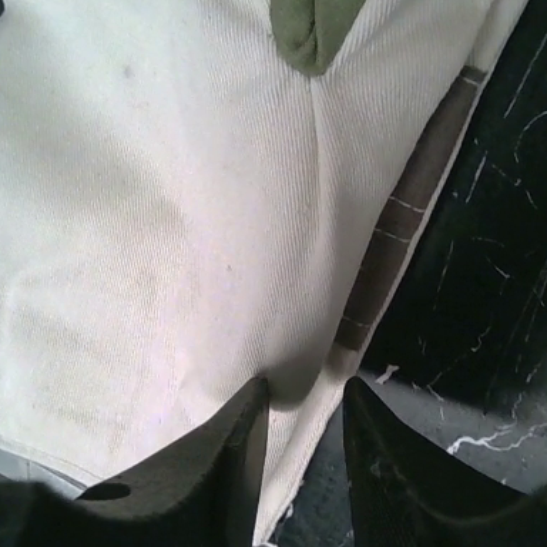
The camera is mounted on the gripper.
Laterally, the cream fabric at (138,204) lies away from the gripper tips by 0.044 metres left.
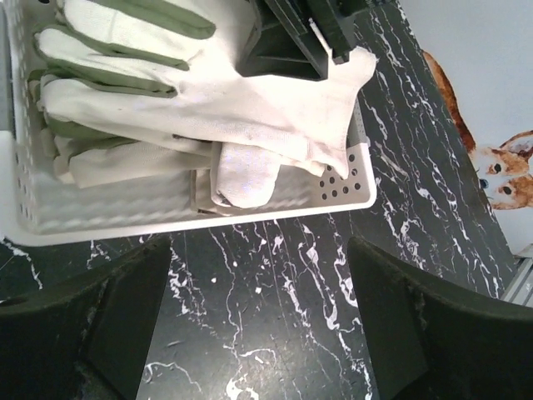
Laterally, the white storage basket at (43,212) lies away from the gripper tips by 0.165 metres left.
